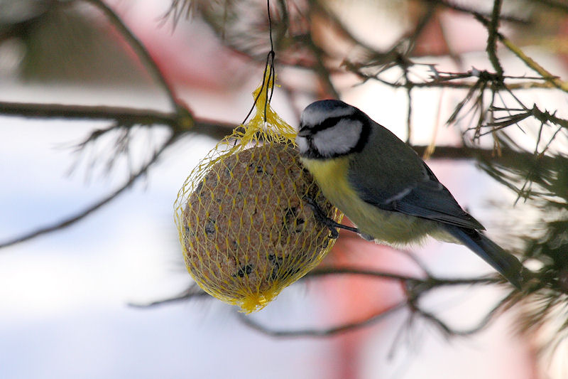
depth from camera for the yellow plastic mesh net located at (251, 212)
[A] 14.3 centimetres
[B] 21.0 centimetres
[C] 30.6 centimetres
C
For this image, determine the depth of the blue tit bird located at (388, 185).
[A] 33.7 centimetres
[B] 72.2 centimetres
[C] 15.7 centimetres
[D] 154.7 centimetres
A
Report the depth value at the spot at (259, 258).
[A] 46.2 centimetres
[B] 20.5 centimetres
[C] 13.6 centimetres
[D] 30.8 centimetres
D
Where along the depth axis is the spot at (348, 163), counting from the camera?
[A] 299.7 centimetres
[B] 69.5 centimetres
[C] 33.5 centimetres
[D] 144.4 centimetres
C
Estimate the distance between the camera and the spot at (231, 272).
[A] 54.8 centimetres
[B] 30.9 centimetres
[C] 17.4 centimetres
B
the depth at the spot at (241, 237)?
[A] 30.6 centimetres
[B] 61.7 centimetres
A
